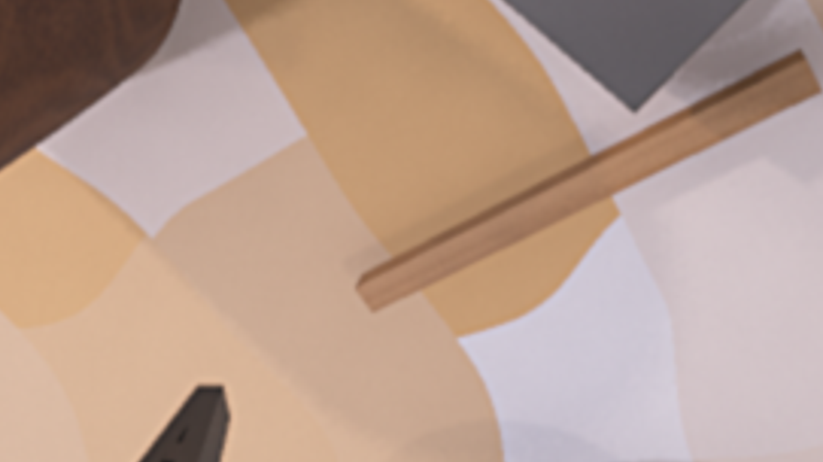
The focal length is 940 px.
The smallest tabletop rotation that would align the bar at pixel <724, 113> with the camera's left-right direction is 34°.
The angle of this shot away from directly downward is 29°.
